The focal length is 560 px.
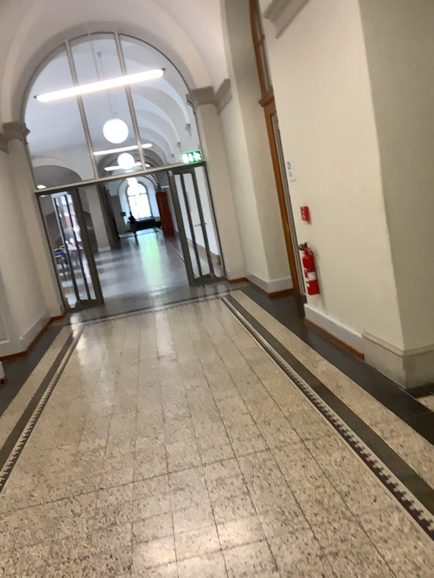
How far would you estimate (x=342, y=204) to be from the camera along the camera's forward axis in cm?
435

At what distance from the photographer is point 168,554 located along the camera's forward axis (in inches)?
96.9

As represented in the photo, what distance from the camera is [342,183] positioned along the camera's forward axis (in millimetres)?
4256

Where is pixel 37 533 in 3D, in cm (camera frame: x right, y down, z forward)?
(-91, 124, 283)

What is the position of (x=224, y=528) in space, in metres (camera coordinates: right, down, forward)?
(0.03, 1.10, 2.58)

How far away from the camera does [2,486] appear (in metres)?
3.45

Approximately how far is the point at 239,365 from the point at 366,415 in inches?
65.3

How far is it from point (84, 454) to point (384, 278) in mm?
2322

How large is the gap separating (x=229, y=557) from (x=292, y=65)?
4.07 m

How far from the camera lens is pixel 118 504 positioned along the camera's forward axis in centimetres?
296

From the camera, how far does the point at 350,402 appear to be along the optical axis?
3723 mm

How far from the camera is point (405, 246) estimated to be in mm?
3691

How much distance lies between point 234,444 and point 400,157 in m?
2.09

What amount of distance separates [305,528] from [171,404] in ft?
6.49

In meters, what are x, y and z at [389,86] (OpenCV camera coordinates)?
(1.08, -1.27, 3.54)

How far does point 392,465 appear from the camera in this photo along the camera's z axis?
2.82 m

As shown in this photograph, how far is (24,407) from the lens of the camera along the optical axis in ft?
15.8

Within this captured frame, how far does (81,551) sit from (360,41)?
3.26m
